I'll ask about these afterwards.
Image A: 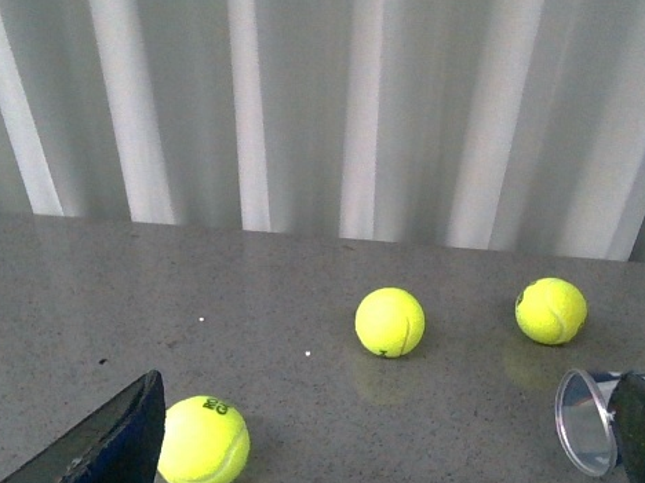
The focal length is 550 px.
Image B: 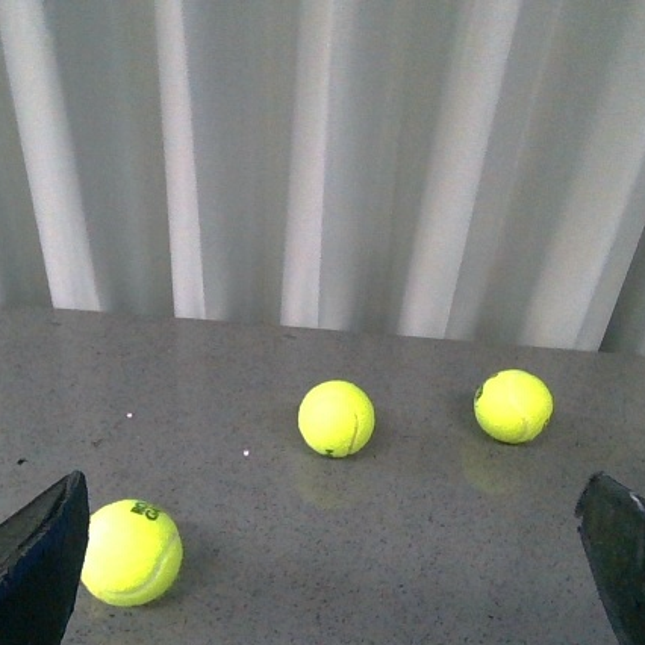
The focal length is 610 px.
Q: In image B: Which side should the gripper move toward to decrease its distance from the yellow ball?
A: Left.
